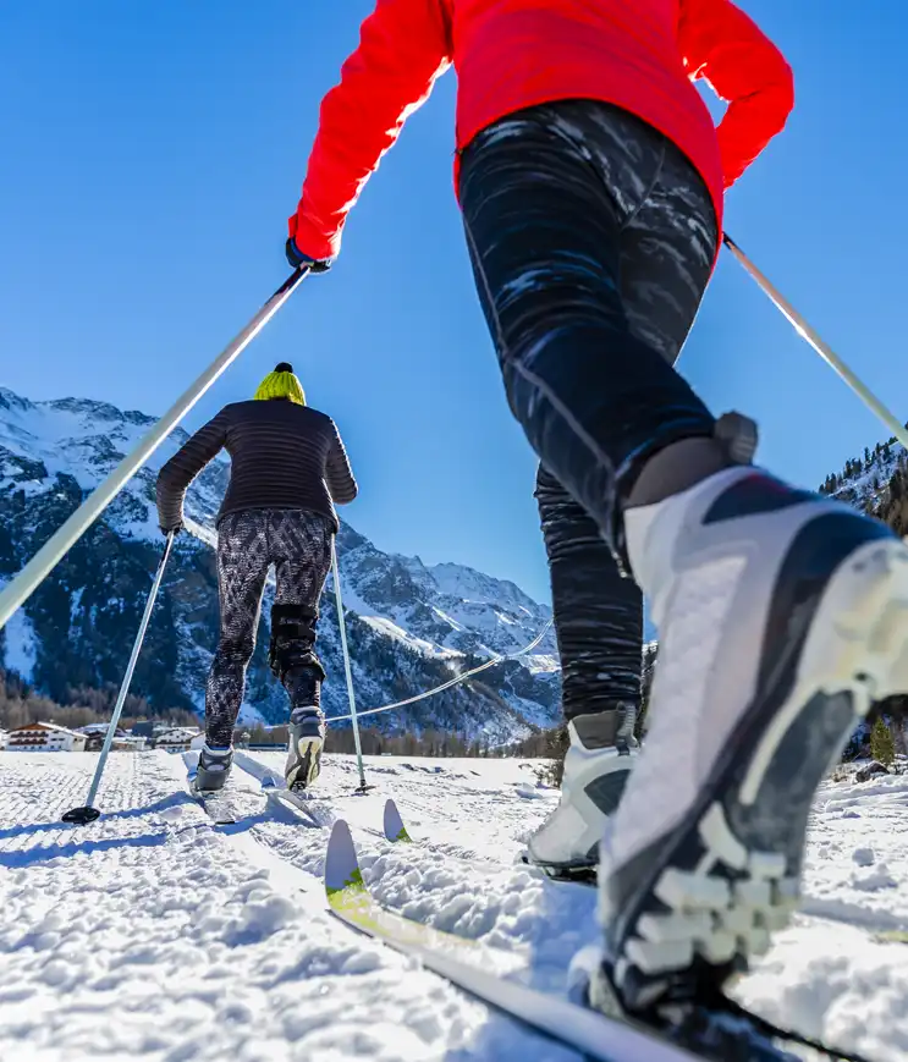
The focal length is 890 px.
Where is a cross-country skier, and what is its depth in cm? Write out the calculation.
Position in the image: (264, 538)
Edges: (282, 362), (290, 787)
Apparent size = √((290 - 282)² + (787 - 362)²) = 425 px
Actual size ≈ 149.8 cm
Distance from the camera = focal length · actual size / apparent size = 890 · 149.8 / 425 = 313.7 cm
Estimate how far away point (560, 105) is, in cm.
123.5
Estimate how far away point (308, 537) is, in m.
3.169
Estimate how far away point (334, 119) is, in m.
1.548
